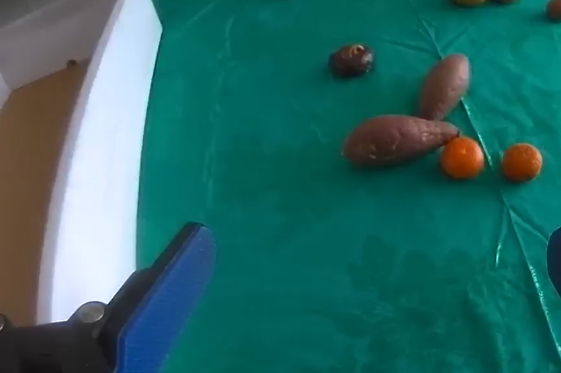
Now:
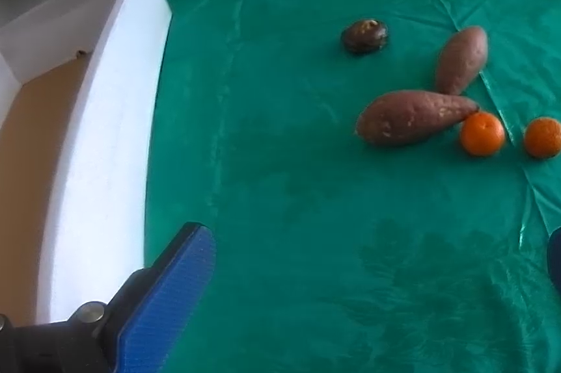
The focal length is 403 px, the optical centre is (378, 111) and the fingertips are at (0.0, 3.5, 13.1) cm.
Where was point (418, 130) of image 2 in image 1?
[402, 153]
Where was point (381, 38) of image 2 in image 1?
[368, 63]
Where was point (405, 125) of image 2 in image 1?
[389, 148]
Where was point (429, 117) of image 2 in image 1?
[413, 141]
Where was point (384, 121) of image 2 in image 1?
[371, 143]
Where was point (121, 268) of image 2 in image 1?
[116, 280]
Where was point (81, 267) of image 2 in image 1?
[77, 277]
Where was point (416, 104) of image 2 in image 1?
[400, 128]
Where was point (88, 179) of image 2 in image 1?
[85, 190]
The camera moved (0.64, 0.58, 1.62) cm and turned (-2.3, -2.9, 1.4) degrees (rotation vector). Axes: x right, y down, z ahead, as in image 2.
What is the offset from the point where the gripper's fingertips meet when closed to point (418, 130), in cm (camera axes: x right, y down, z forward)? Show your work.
Same point in image 1: (402, 153)
Lens distortion: small
Corrected for the turn = (402, 153) rotated by (2.3, 2.9, -1.4) degrees = (423, 136)
Shift in y = 136 - 130 = 6 px, too small to triangulate
Estimated depth ≈ 29.0 cm
Right of the camera = (x - centre x) * depth / focal length = (418 - 378) * 29.0 / 403 = 2.9 cm
Down from the camera = (y - centre y) * depth / focal length = (130 - 111) * 29.0 / 403 = 1.4 cm
Offset = (right, down, depth) - fingertips = (2.9, 1.4, 29.0) - (0.0, 3.5, 13.1) = (2.9, -2.1, 15.9) cm
Would the fingertips close on that exact spot? no
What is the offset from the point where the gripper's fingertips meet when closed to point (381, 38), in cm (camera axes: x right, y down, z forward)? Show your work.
Same point in image 1: (368, 63)
Lens distortion: small
Corrected for the turn = (368, 63) rotated by (2.3, 2.9, -1.4) degrees = (387, 47)
Shift in y = 47 - 38 = 9 px, too small to triangulate
Estimated depth ≈ 37.8 cm
Right of the camera = (x - centre x) * depth / focal length = (381 - 378) * 37.8 / 403 = 0.3 cm
Down from the camera = (y - centre y) * depth / focal length = (38 - 111) * 37.8 / 403 = -6.8 cm
Offset = (right, down, depth) - fingertips = (0.3, -6.8, 37.8) - (0.0, 3.5, 13.1) = (0.3, -10.3, 24.7) cm
Would the fingertips close on that exact spot? no
